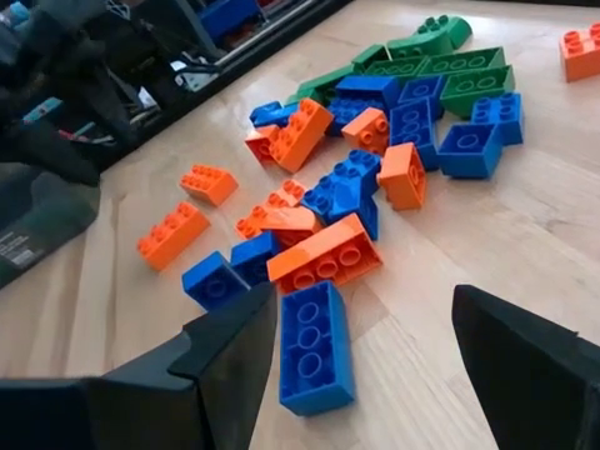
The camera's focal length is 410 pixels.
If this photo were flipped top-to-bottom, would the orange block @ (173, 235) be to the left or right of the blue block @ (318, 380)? Left.
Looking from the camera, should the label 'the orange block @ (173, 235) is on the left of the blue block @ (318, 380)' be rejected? No.
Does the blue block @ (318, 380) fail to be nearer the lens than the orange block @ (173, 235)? No.
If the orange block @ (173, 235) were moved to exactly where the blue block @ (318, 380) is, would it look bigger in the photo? Yes.
